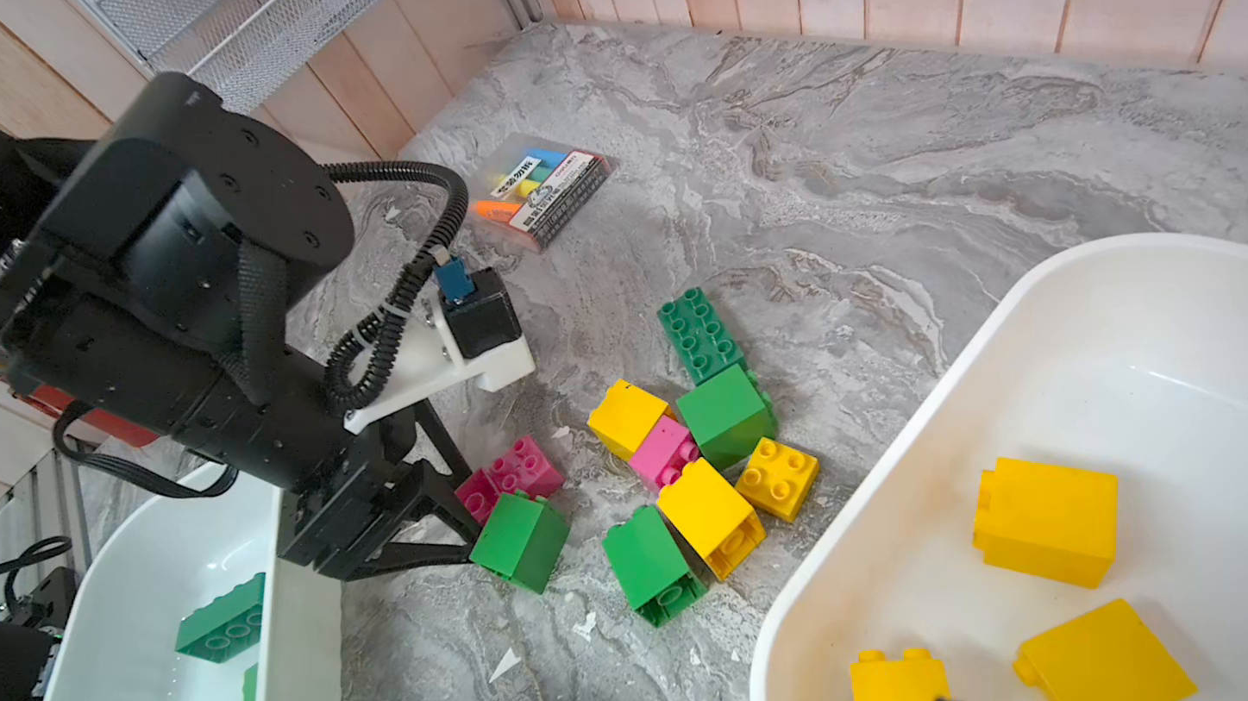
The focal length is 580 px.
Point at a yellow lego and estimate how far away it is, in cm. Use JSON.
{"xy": [1106, 672], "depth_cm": 19.9}
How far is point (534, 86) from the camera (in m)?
0.644
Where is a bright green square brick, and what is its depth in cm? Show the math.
Pixel: (525, 533)
Endpoints: (485, 523), (558, 555)
Size in pixels = √((558 - 485)² + (555 - 523)²) = 80 px
Physical size ≈ 4.3 cm
Distance from the camera = focal length × physical size / size in pixels = 580 × 4.3 / 80 = 31.2 cm
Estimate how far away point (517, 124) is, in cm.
61.3
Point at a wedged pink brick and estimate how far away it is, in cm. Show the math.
Pixel: (669, 450)
Endpoints: (640, 476), (687, 429)
Size in pixels = √((687 - 640)² + (476 - 429)²) = 66 px
Physical size ≈ 3.3 cm
Distance from the camera = focal length × physical size / size in pixels = 580 × 3.3 / 66 = 29.0 cm
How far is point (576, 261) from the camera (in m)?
0.456
